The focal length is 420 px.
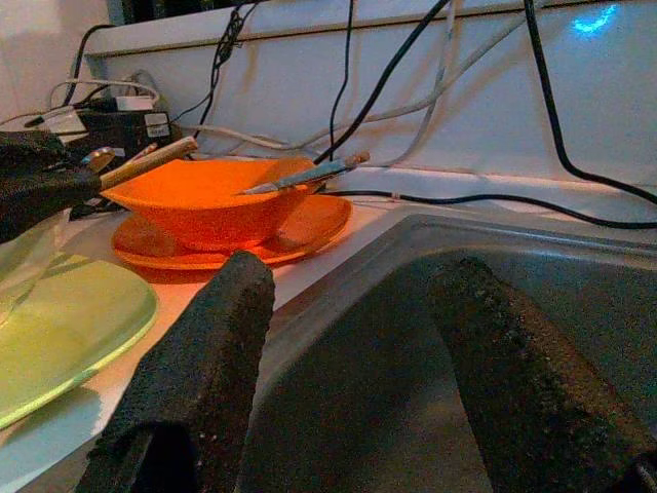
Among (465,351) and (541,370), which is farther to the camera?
(465,351)

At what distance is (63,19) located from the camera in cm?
65.5

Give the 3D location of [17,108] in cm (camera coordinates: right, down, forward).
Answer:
(-47.5, -20.5, 62.6)

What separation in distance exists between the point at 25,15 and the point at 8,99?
12.7cm

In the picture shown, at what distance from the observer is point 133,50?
25.43 inches

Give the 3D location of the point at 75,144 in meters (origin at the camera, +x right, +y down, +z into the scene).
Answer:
(-0.351, -0.136, 0.568)

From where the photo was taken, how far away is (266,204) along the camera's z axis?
290 millimetres

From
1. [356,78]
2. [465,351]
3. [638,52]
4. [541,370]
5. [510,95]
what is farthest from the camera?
[356,78]

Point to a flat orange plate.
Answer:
(298,228)

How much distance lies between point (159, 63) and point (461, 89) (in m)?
0.470

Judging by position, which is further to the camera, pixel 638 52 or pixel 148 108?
pixel 148 108

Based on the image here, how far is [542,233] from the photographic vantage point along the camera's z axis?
14.03 inches

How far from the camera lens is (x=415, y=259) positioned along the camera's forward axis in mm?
332

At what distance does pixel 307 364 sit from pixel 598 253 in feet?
0.843

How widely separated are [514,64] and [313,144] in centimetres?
23.7

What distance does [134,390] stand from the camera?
0.061 meters

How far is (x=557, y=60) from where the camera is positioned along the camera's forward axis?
0.355 metres

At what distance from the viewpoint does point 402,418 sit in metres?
0.334
